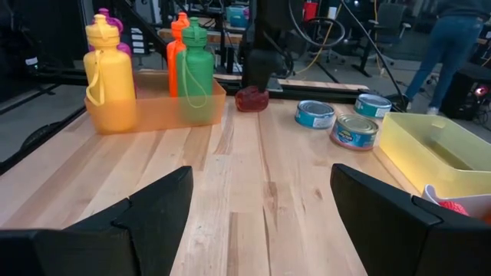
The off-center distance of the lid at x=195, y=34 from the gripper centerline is 10.1 centimetres to the left.
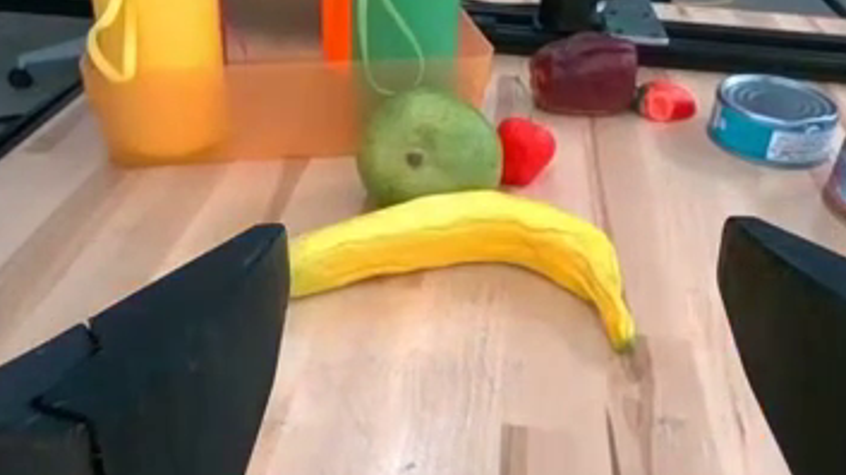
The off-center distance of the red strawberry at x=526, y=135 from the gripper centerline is 3.6 centimetres to the right.
